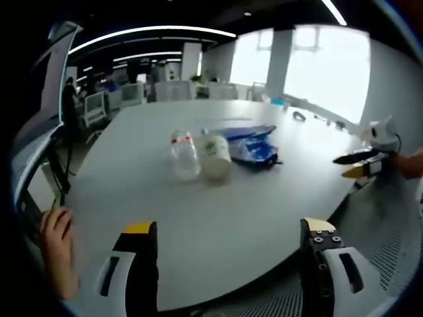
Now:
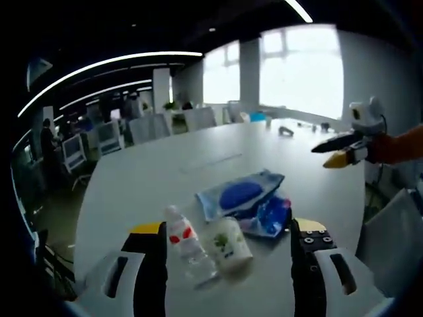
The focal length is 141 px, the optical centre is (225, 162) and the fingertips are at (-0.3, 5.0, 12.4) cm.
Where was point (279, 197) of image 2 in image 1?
[269, 144]
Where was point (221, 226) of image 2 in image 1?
[213, 137]
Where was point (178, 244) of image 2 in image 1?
[176, 143]
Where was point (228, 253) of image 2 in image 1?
[212, 152]
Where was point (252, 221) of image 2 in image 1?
[239, 146]
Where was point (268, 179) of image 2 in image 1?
[262, 129]
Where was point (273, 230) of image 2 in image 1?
[256, 158]
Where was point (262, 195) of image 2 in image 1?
[253, 135]
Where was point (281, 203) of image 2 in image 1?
[270, 148]
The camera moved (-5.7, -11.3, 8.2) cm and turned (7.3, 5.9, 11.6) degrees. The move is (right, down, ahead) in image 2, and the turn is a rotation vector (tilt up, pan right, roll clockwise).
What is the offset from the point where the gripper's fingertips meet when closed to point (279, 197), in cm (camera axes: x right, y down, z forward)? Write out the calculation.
Match in image 1: (269, 144)
Lens distortion: too large to triangulate
Estimated depth: about 33.5 cm
Right of the camera: about 14.1 cm
Down from the camera: about 8.8 cm
From the fingertips = (right, down, depth) - fingertips = (14.1, 8.8, 33.5) - (-0.3, 5.0, 12.4) = (14.4, 3.8, 21.1) cm
Between the fingers? no
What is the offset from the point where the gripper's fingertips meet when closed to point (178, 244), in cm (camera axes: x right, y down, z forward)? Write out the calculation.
Match in image 1: (176, 143)
Lens distortion: too large to triangulate
Estimated depth: about 19.2 cm
Right of the camera: about -7.6 cm
Down from the camera: about 13.2 cm
From the fingertips = (right, down, depth) - fingertips = (-7.6, 13.2, 19.2) - (-0.3, 5.0, 12.4) = (-7.3, 8.2, 6.8) cm
Between the fingers? no
